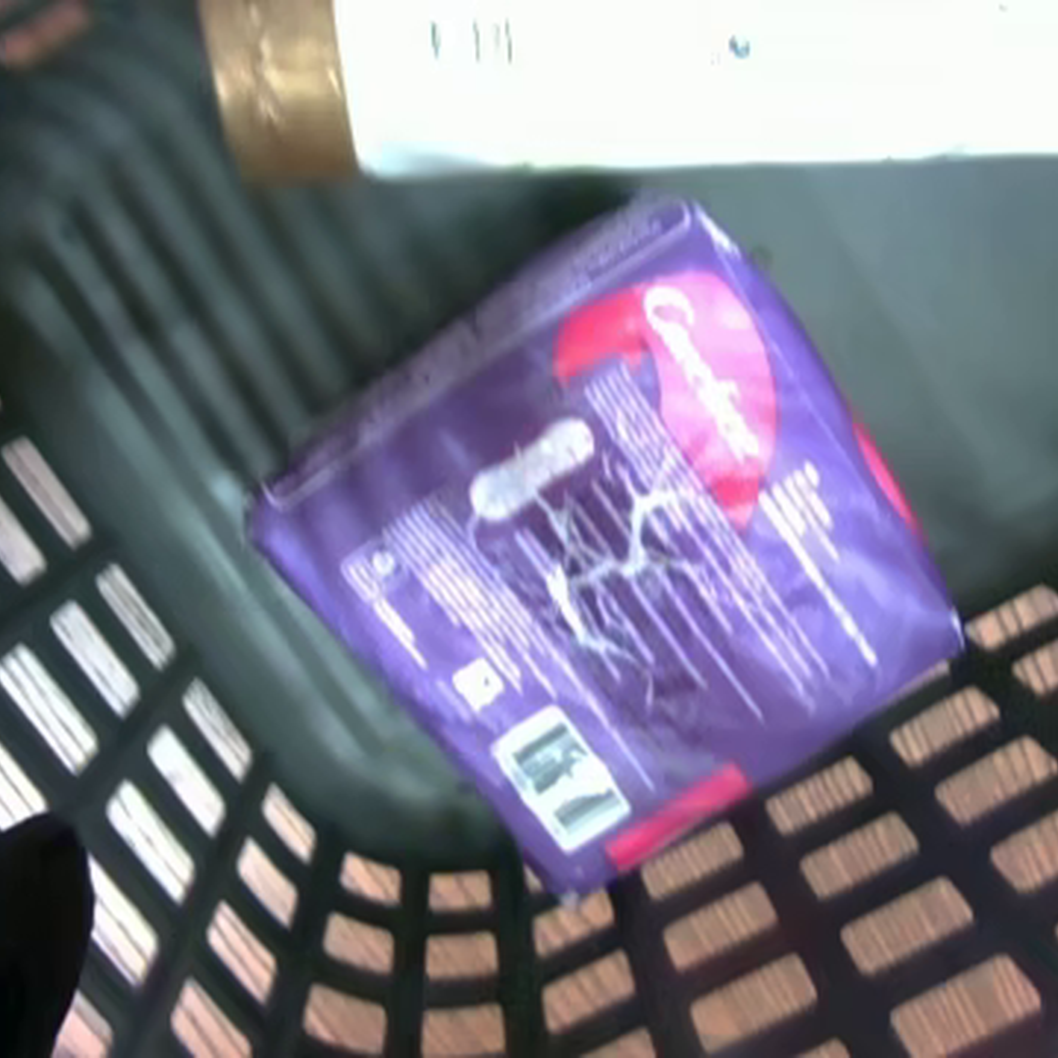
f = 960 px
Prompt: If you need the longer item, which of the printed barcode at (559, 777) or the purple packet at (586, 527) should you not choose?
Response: the printed barcode

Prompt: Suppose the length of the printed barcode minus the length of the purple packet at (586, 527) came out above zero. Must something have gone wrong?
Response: yes

